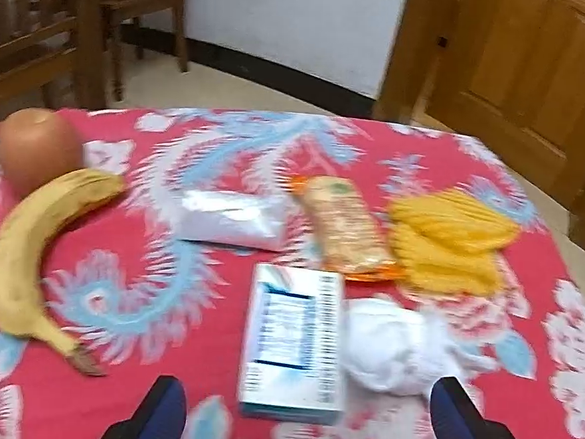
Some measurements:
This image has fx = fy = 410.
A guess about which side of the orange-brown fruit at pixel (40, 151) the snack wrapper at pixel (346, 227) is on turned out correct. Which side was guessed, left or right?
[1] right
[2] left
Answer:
[1]
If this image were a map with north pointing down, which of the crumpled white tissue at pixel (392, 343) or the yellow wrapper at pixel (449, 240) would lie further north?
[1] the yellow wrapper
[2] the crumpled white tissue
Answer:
[2]
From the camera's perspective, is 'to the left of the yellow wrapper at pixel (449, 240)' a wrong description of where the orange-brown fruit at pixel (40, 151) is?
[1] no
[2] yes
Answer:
[1]
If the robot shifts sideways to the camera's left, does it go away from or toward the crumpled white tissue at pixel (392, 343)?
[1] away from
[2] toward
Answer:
[1]
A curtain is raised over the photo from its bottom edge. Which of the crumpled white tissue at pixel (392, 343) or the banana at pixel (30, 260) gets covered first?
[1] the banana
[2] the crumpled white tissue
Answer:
[2]
